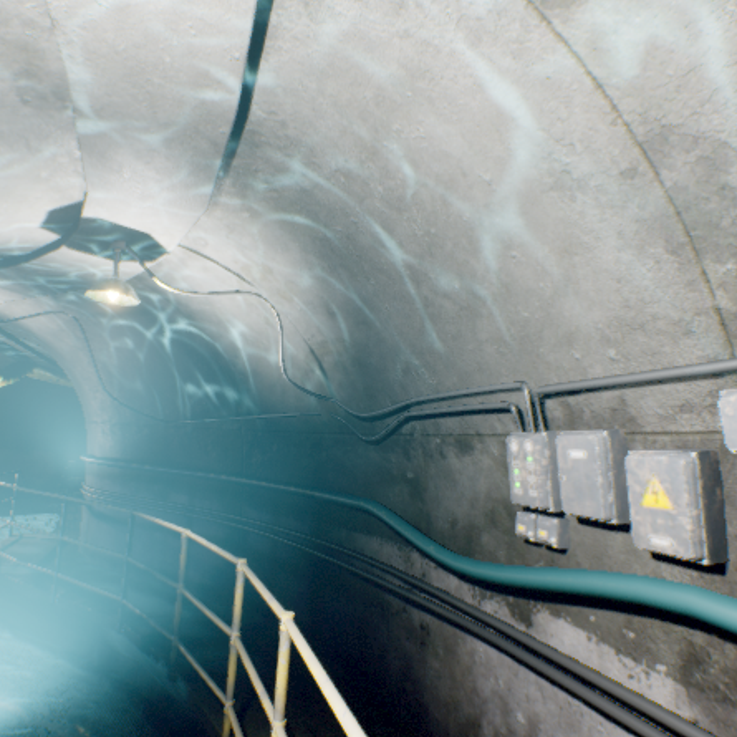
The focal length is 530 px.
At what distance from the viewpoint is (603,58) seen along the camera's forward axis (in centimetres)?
183

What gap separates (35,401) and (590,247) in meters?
18.7

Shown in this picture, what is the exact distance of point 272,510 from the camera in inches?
240

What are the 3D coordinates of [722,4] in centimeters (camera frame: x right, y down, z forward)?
(91, -94, 154)

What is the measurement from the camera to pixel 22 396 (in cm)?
1599

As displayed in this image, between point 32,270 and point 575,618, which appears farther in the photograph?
point 32,270

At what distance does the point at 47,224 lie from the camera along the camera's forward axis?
435cm

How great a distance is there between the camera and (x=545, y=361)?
2.79m

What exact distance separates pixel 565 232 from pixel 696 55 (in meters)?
0.77

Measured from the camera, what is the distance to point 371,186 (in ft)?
10.1

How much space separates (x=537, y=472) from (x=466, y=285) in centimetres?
110

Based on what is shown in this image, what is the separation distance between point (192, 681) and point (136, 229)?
3.86m

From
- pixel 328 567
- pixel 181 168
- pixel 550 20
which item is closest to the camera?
pixel 550 20

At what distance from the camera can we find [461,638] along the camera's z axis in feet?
11.5

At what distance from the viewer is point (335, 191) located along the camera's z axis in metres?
3.29

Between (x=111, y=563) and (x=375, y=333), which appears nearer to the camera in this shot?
(x=375, y=333)

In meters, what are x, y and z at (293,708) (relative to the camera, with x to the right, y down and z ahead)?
(-0.60, 2.73, 4.04)

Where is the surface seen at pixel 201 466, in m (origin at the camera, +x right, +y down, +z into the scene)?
(-2.33, 1.36, 7.04)

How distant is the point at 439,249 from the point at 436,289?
1.00 ft

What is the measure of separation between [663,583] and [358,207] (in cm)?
247

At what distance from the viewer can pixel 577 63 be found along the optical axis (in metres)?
1.89

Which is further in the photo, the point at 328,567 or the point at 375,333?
the point at 328,567

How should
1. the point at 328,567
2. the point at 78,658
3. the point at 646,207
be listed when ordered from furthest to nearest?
the point at 78,658
the point at 328,567
the point at 646,207
